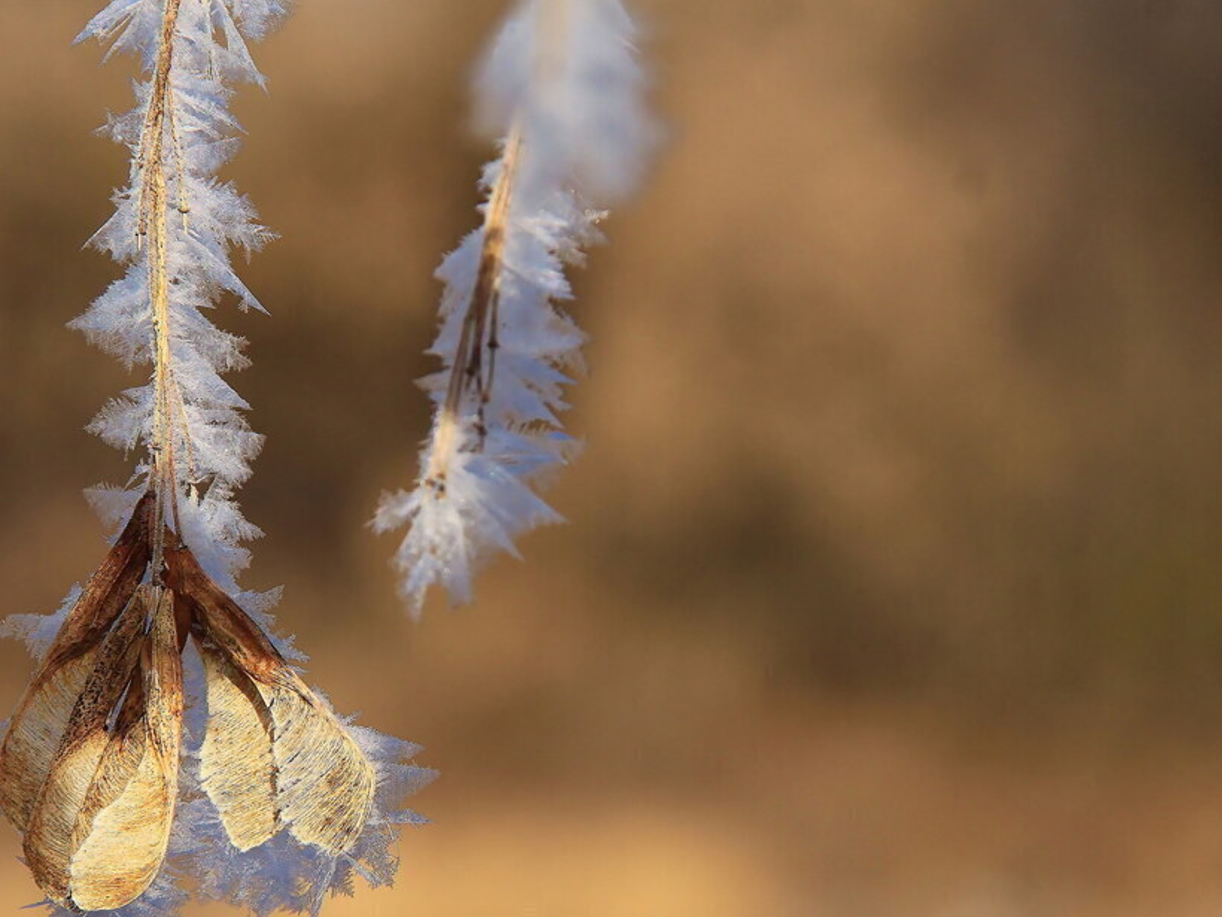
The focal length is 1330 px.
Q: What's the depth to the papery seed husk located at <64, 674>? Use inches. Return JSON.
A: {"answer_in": 4.4}
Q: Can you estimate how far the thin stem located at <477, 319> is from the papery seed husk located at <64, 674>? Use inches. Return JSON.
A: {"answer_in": 1.8}
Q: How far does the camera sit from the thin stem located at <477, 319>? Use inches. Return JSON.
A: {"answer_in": 4.3}
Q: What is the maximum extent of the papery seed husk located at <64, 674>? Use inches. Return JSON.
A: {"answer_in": 1.2}
